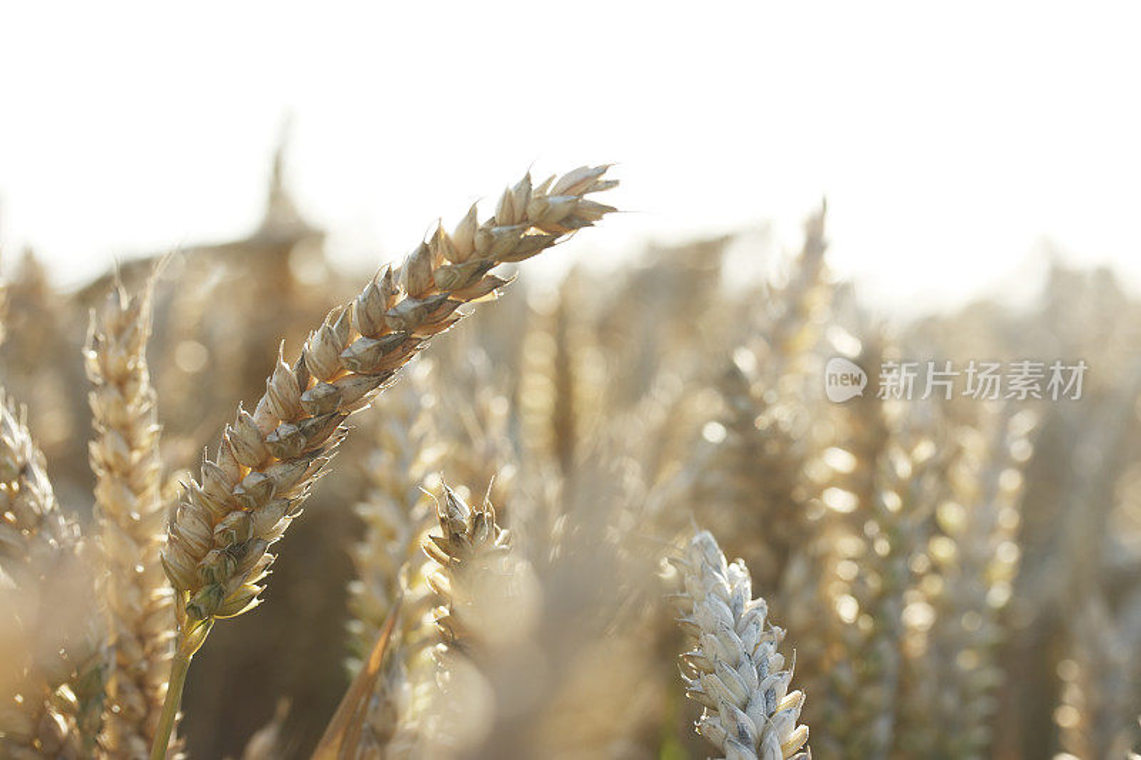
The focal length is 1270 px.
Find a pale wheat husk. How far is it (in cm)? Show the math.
Pixel: (333, 392)
Edge pixels: (153, 756), (576, 170)
Span in pixels = sqrt((576 - 153)^2 + (756 - 170)^2) = 723 px
True span ≈ 11.0 cm
Distance = focal length * true span / span in pixels = 1270 * 11.0 / 723 = 19.3 cm
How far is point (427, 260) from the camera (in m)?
0.192
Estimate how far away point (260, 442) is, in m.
0.193
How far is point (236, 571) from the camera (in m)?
0.197
